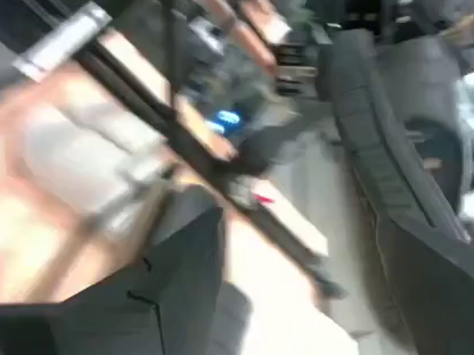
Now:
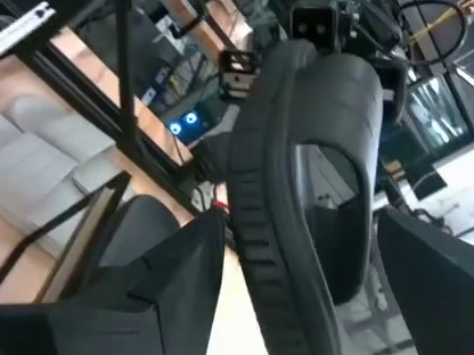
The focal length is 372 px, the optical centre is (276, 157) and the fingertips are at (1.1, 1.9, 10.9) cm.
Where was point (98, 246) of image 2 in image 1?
[159, 230]
